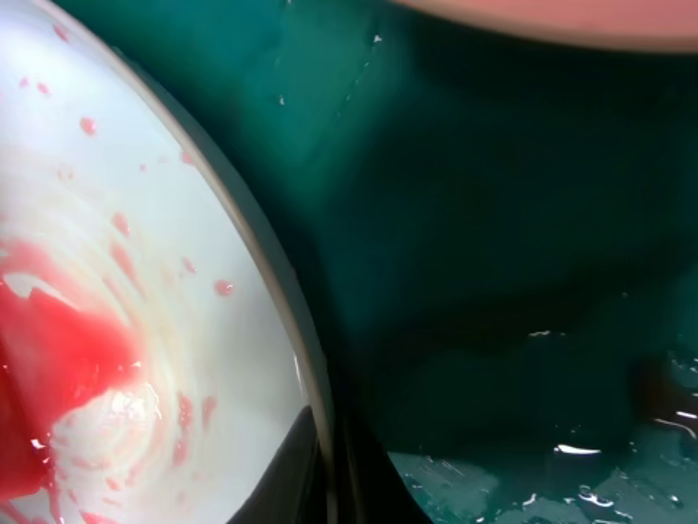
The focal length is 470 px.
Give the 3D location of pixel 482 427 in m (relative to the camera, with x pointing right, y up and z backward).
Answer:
(0.025, -0.031, -0.089)

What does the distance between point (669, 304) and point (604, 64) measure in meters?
0.04

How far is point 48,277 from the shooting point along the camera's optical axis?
11.4 cm

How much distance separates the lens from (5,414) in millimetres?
130

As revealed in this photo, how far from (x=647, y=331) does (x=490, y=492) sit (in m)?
0.04

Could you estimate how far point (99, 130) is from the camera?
0.320 feet

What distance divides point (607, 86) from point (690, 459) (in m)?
0.06

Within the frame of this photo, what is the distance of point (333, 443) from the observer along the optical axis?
0.08 m

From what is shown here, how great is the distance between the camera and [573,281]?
76 millimetres

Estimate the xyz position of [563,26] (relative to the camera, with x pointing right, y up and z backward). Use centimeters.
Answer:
(3.0, 3.3, -6.8)

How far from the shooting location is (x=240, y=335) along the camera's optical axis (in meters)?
0.10

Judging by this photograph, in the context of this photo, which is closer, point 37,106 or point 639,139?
point 639,139

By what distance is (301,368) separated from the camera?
9.6 centimetres

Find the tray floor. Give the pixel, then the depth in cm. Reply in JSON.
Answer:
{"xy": [524, 262], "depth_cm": 7.8}

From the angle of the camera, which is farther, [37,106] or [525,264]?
[37,106]

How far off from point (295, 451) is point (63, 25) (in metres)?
0.10

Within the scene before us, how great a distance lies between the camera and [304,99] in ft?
0.27

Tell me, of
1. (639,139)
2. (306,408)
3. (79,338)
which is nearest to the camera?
(639,139)
